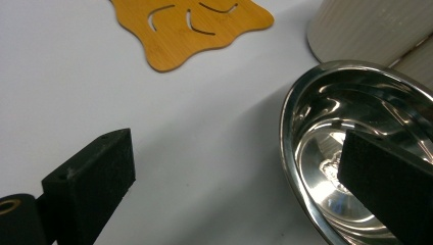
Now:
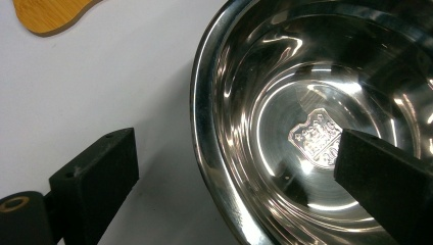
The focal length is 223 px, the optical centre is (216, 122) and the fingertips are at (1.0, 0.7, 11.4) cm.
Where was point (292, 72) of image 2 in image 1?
[328, 123]
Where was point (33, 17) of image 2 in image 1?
[155, 59]
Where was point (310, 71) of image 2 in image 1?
[341, 125]
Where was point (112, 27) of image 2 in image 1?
[205, 72]
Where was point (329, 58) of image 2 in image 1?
[354, 118]
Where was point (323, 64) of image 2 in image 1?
[349, 121]
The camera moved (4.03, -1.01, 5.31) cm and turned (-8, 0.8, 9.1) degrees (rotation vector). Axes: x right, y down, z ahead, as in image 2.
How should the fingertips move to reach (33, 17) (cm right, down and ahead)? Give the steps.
Same point in image 1: (155, 59)
Lens distortion: small
With the camera's turn undone = (155, 59) rotated by (8, -0.8, -9.1) degrees = (136, 35)
Disparity in x = 136 - 33 = 103 px
Pixels from centre = 136 - 216 = -80 px
Depth = (focal length · move right - pixels from centre · move ahead) / disparity = (223 · 4.03 - (-80) · 5.31) / 103 = (898.69 - (-424.8)) / 103 = 1323.49 / 103 = 12.8 cm
Right of the camera ≈ -10.7 cm
Down from the camera ≈ -6.1 cm
From the fingertips = (right, down, depth) - fingertips = (-10.7, -6.1, 12.8) - (1.0, 0.7, 11.4) = (-11.7, -6.8, 1.4) cm
Between the fingers? no
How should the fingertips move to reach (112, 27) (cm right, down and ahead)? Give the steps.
Same point in image 1: (205, 72)
Lens distortion: small
With the camera's turn undone = (205, 72) rotated by (8, -0.8, -9.1) degrees = (191, 41)
Disparity in x = 191 - 112 = 79 px
Pixels from centre = 191 - 216 = -25 px
Depth = (focal length · move right - pixels from centre · move ahead) / disparity = (223 · 4.03 - (-25) · 5.31) / 79 = (898.69 - (-132.75)) / 79 = 1031.44 / 79 = 13.1 cm
Right of the camera = (x - centre x) · depth / focal length = (112 - 216) · 13.1 / 223 = -6.1 cm
Down from the camera = (y - centre y) · depth / focal length = (27 - 122) · 13.1 / 223 = -5.6 cm
From the fingertips = (right, down, depth) - fingertips = (-6.1, -5.6, 13.1) - (1.0, 0.7, 11.4) = (-7.1, -6.3, 1.7) cm
Between the fingers? no
